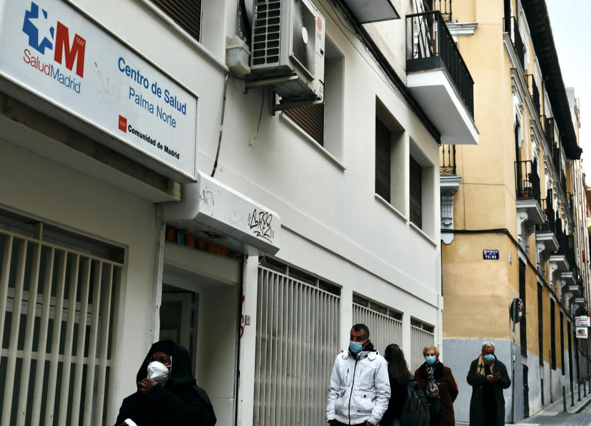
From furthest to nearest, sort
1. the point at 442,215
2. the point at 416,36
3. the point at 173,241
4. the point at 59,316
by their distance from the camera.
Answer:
the point at 442,215, the point at 416,36, the point at 173,241, the point at 59,316

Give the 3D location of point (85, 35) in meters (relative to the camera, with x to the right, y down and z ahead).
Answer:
(-1.33, -1.12, 5.02)

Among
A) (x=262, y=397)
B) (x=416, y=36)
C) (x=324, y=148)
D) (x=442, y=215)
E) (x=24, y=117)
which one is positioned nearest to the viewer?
(x=24, y=117)

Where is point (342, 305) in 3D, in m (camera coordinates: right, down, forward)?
(0.63, 1.23, 10.66)

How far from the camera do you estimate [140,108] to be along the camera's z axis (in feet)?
18.4

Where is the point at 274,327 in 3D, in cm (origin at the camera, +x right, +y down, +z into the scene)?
(-23, 125, 870)

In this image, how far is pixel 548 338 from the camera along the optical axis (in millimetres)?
28141

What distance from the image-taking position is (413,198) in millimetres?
15062

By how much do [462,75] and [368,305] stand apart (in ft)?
18.9

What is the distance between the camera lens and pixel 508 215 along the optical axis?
20.6m

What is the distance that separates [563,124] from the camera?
37094mm

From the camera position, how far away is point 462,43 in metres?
21.4

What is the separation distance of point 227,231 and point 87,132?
2.00 meters

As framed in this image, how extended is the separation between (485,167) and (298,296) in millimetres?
12334

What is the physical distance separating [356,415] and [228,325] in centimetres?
156

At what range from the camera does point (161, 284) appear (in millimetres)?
6625

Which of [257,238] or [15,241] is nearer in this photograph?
[15,241]

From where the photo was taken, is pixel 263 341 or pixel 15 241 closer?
pixel 15 241

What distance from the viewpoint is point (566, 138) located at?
128 ft

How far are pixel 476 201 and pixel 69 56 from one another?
659 inches

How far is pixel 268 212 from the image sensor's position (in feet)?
24.9

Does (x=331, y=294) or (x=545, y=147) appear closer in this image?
(x=331, y=294)

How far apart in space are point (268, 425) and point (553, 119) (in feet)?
90.3
